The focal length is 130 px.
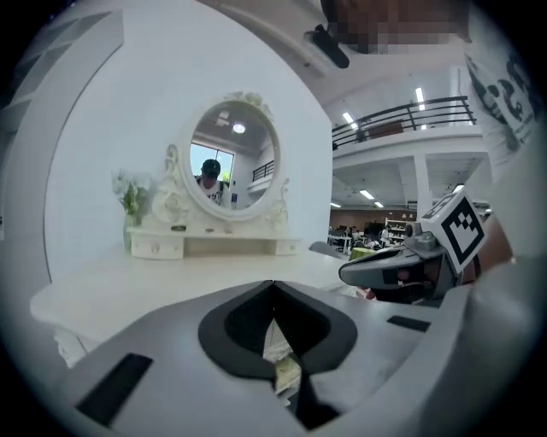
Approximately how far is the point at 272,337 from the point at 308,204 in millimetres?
832

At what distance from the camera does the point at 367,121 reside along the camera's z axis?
252.9cm

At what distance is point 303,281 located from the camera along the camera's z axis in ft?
1.129

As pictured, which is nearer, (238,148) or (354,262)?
(354,262)

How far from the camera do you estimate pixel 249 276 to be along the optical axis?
0.342 m

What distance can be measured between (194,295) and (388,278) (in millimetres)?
320

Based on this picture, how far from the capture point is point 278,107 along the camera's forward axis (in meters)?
0.693

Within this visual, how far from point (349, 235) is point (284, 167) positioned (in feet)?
22.657

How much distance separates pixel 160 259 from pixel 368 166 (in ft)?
12.973

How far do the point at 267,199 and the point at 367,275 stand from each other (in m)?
0.590

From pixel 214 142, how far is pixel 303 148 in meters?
0.626

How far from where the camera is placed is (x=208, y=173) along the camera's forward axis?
1.719 feet

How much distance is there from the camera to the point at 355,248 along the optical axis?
3.117 metres

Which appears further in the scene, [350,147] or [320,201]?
[350,147]

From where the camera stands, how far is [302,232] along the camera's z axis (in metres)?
0.906

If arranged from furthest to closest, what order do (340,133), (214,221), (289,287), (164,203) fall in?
(340,133), (214,221), (164,203), (289,287)

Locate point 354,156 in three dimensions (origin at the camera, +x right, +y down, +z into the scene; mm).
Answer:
(1989, -1527, 2705)

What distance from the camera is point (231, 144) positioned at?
57.9 cm

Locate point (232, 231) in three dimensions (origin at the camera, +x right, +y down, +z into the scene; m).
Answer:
(-0.186, 0.062, 0.571)

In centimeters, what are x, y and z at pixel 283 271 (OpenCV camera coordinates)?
(3.2, 17.9, 40.8)

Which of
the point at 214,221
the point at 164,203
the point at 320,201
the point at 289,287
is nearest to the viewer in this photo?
the point at 289,287

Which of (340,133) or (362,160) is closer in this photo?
(362,160)

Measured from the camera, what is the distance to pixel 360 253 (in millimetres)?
2711
